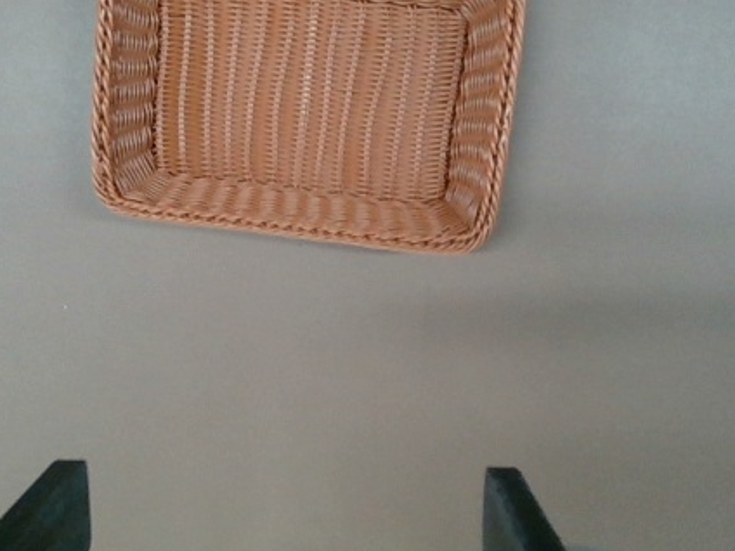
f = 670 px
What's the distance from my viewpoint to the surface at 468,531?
The depth is 70 centimeters.
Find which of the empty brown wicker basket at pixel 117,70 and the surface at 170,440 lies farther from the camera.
My answer is the surface at 170,440.
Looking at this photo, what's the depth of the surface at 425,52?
The surface at 425,52 sits about 60 centimeters away.
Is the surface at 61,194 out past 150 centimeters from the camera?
Nope.
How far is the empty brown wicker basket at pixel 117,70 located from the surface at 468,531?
Estimated: 55 centimeters.
